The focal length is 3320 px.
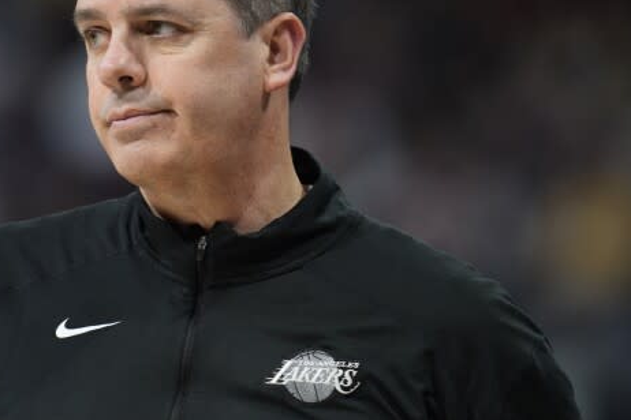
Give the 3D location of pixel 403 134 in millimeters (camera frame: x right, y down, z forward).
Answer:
(377, -325, 14248)

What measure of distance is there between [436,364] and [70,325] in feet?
1.66

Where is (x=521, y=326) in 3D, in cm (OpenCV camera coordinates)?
(27, 15, 437)

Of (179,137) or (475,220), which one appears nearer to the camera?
(179,137)

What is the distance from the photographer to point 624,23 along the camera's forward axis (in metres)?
14.5

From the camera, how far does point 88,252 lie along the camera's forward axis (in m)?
4.58

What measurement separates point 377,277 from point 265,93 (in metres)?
0.31

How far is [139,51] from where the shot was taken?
4.28 meters

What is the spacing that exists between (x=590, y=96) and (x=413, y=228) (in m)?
1.04

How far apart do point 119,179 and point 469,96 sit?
5.22ft

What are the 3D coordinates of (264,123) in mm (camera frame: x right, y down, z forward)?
(-70, -118, 4531)

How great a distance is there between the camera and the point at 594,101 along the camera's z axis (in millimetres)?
13924

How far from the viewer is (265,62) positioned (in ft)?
14.7

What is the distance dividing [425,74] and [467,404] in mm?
10380

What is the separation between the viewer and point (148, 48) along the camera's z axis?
14.1 ft

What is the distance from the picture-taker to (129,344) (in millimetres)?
4300

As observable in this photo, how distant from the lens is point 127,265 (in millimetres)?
4499

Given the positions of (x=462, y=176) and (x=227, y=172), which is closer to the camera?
(x=227, y=172)

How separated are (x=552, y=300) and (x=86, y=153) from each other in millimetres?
2475

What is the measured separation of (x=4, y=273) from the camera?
4.58 meters

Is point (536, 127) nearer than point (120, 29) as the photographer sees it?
No
